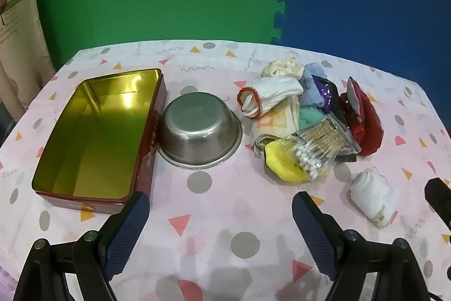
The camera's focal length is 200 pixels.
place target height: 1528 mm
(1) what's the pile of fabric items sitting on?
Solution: the patterned tablecloth
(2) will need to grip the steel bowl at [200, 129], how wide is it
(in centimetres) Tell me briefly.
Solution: Around 12.1 cm, I'd say.
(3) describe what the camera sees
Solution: A table with a patterned cover holds a gold-lined rectangular tin, an upside-down metal bowl, a pile of fabric items with a bag of cotton swabs, and a white bundle, with dark gripper parts in the foreground.
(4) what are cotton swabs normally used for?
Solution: They're used for cleaning small areas or applying things like ointment or makeup.
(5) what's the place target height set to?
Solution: The place target height is 1528 mm.
